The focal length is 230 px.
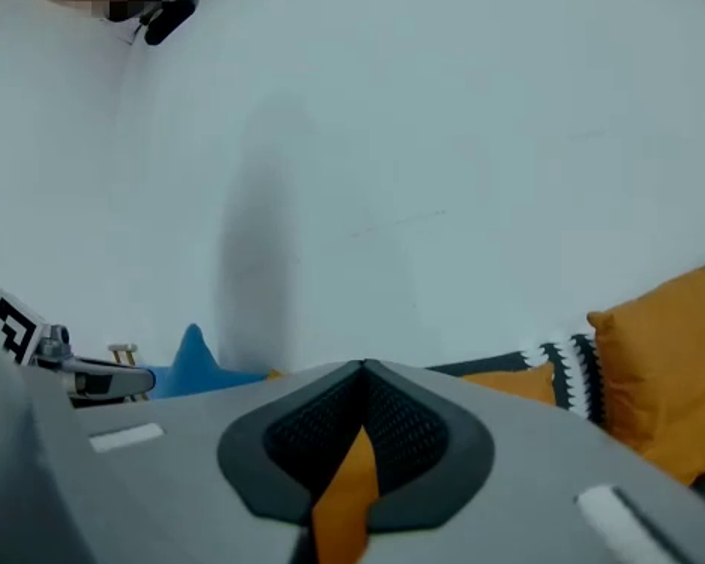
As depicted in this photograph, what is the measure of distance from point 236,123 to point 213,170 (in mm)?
149

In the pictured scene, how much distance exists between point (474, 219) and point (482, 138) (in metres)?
0.16

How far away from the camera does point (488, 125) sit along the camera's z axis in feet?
1.04

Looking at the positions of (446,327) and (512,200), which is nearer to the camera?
(512,200)

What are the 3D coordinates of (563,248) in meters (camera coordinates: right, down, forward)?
(0.383, -0.051, 0.314)

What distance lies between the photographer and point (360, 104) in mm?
394

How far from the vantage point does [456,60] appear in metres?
0.30

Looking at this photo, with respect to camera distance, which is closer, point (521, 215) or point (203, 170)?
point (521, 215)

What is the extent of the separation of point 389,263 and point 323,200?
195mm

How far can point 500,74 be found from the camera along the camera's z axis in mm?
281

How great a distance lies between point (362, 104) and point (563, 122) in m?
0.41

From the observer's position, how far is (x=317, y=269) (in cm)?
49.5

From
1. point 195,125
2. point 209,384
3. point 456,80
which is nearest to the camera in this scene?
point 456,80

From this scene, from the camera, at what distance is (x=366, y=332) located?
18.88 inches

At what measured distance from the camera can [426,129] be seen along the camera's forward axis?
1.185 ft

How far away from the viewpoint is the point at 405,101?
36.2 cm

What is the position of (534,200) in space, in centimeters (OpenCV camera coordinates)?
(32.8, -14.0, 31.8)

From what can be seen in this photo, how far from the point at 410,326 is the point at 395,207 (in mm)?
236

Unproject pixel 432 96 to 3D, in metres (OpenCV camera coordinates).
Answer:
(0.155, -0.362, 0.341)

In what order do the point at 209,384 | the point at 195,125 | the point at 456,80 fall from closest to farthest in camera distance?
the point at 456,80 < the point at 209,384 < the point at 195,125

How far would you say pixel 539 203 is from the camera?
31.6 centimetres

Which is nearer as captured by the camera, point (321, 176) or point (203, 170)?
point (321, 176)

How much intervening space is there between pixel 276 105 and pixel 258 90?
0.10m
